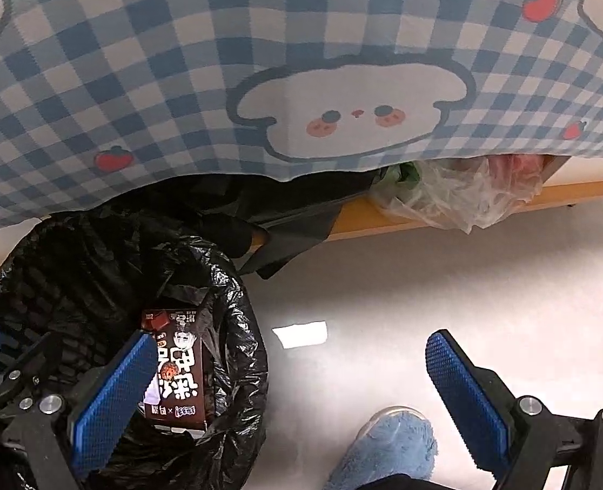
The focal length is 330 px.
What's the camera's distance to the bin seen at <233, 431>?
0.18 meters

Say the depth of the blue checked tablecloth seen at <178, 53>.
0.11 meters

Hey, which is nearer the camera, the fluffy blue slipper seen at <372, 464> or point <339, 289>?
the fluffy blue slipper seen at <372, 464>

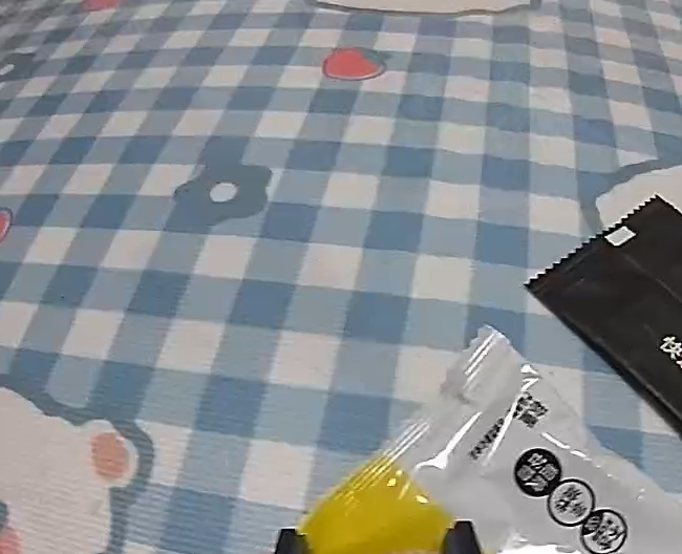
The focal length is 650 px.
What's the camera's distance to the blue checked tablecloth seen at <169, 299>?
0.17 meters

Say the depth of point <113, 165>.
0.21 meters

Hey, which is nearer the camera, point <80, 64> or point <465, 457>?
point <465, 457>

